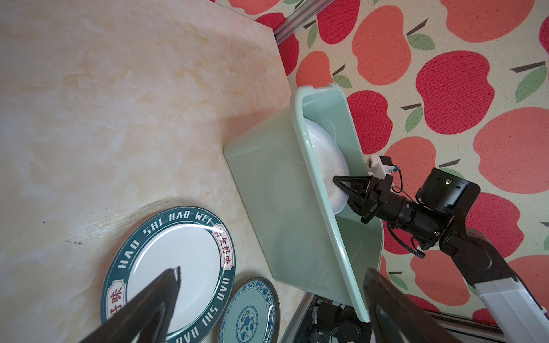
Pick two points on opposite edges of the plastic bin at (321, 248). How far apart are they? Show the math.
True size ≈ 30.2 cm
Edge pixels: (280, 112), (336, 300)
Size in the image = √((336 - 280)² + (300 - 112)²) = 196 px
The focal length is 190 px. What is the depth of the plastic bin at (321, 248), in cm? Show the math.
Depth = focal length · true size / size in the image = 190 · 30.2 / 196 = 29.3 cm
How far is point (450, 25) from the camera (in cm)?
45.2
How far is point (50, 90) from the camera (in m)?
0.216
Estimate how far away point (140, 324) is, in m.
0.069
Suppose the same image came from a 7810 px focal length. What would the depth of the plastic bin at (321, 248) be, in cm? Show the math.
Depth = focal length · true size / size in the image = 7810 · 30.2 / 196 = 1203.4 cm
